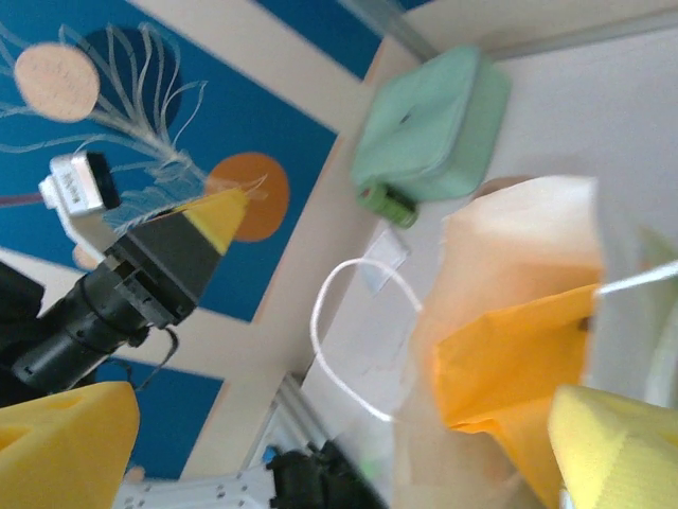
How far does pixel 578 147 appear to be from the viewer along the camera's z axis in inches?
21.08

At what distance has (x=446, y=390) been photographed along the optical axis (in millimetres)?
295

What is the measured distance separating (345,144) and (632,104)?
47.5cm

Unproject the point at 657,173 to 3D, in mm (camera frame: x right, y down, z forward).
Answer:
(349, -88, 449)

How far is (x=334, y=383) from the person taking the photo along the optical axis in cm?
75.9

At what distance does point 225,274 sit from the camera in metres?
0.772

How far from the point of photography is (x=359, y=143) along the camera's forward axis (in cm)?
81.5

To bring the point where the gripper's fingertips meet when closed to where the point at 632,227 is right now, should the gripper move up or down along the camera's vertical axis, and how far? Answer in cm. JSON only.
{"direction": "up", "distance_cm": 4.9}

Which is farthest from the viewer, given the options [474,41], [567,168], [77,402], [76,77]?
[474,41]

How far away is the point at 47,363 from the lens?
0.950 ft

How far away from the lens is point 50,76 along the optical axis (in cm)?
58.8

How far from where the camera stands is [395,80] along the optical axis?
0.793 m

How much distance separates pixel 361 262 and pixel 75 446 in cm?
74.3

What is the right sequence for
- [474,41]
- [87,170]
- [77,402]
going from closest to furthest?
[77,402] → [87,170] → [474,41]

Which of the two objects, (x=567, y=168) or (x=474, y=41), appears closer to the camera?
(x=567, y=168)

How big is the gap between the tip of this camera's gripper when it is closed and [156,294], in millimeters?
203

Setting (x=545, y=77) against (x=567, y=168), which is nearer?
(x=567, y=168)

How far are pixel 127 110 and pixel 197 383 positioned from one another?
49.8 centimetres

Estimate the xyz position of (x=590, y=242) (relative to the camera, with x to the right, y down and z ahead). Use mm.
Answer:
(178, -9, 290)

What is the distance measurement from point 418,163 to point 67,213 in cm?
49.2

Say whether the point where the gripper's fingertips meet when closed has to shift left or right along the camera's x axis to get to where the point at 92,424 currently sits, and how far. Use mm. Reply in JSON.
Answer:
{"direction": "left", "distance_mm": 48}

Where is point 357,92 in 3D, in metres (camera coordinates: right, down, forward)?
(0.040, -0.316, 0.814)

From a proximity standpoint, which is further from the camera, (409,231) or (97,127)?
(409,231)

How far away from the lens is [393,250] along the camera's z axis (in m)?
0.754

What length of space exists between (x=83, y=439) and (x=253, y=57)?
736 millimetres

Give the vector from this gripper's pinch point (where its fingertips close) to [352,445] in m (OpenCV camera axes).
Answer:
(0.023, 0.273, 0.570)

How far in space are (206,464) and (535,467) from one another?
2.450 feet
